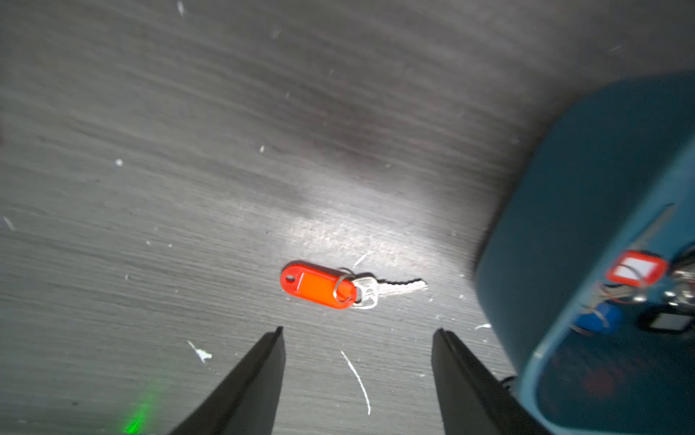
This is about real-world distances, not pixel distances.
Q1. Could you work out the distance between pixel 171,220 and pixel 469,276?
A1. 179 mm

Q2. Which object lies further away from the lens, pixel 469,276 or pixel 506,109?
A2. pixel 469,276

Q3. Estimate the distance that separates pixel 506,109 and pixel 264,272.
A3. 155 mm

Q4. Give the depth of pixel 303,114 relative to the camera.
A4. 114 mm

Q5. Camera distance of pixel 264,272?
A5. 145 mm

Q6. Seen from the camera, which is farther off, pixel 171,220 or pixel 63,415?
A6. pixel 63,415

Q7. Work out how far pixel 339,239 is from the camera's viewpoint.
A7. 141 mm

